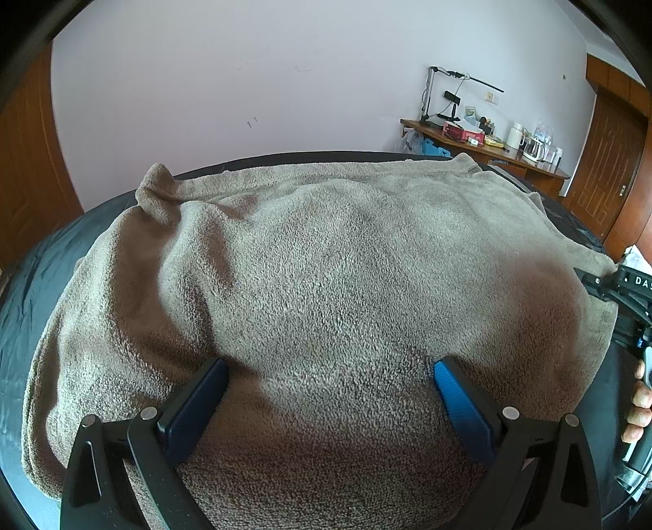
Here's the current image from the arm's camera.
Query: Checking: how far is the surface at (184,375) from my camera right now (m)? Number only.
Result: 0.092
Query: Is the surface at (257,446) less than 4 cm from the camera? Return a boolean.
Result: false
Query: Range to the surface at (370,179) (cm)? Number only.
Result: 20.5
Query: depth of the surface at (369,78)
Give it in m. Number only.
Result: 1.042
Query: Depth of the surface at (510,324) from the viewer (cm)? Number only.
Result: 10.5
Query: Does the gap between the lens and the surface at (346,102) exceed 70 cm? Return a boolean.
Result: true
